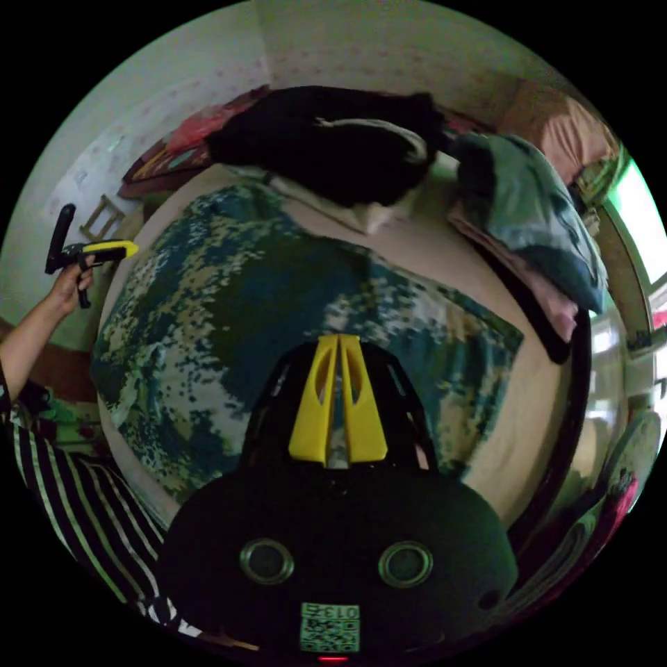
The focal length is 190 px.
1. How far apart, point to point, are the surface at <443, 312> and the surface at <281, 178>?
38.6 cm
2. Find the distance between the surface at <443, 312> and the camera.
25.7 cm
3. Estimate the camera's range to the surface at <283, 223>.
29.4 cm
4. Taking 20 cm as the threshold, is the surface at <246, 324> beyond it from the camera? Reply YES or NO.
YES
5. distance from camera to the surface at <479, 474>?
20.0 cm
6. camera to the surface at <474, 325> distance pls
24.6 cm
7. Please report the distance between the lens and the surface at <428, 270>.
27.5 cm
